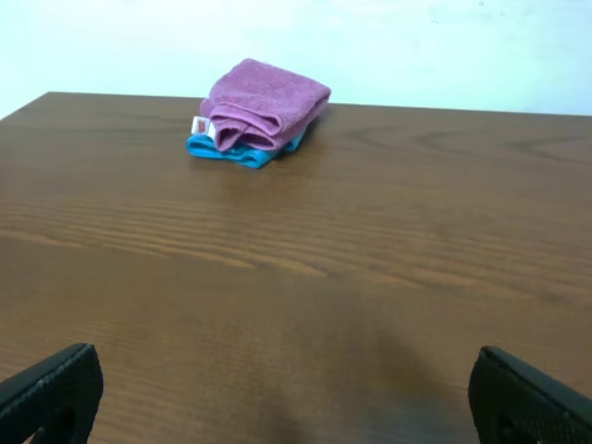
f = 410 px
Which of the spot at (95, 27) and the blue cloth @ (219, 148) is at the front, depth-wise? the blue cloth @ (219, 148)
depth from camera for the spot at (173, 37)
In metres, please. 0.63 metres
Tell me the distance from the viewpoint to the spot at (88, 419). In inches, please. 4 inches
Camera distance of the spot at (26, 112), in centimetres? 61 centimetres
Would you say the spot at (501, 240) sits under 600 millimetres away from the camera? yes
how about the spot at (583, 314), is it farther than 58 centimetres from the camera no
